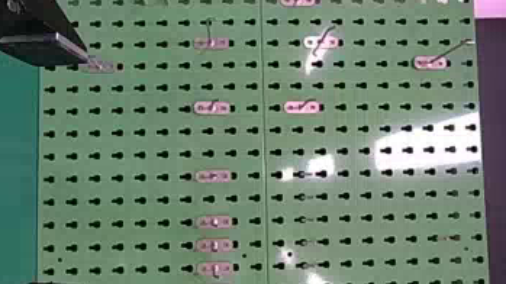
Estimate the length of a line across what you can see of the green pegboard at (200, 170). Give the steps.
Physical size ≈ 99.3 cm
Opposite edges: (39, 170), (480, 170)
Size in pixels = 480 − 39 = 441 px
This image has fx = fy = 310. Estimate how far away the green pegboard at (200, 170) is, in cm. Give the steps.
Depth = focal length × physical size ÷ size in pixels = 310 × 99.3 ÷ 441 = 69.8 cm
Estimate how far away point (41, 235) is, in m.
0.675
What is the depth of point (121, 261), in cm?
67.7
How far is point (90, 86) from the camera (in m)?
0.694
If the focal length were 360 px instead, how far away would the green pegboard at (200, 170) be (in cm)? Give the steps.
Depth = focal length × physical size ÷ size in pixels = 360 × 99.3 ÷ 441 = 81.1 cm
